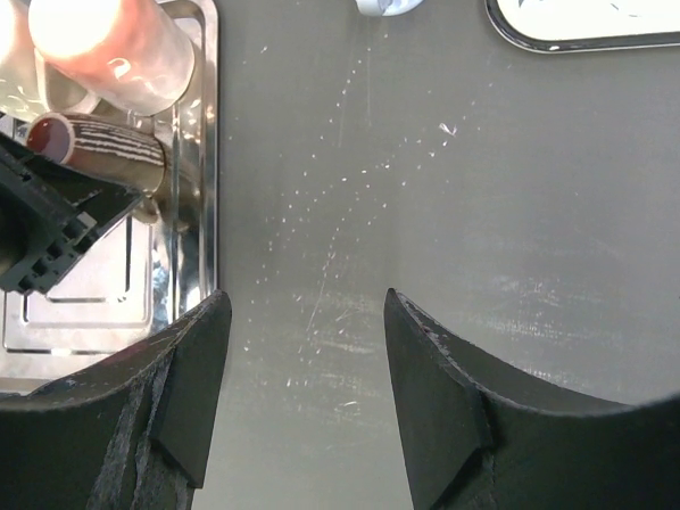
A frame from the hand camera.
[request] If the photo were rotated 180 degrees, which side would the tray at pixel <148, 271> end up on, left or right?
A) right B) left
[reply] A
[request] Of the right or left border of the picture, which does the tray at pixel <148, 271> sit away from?
A) right B) left
[reply] A
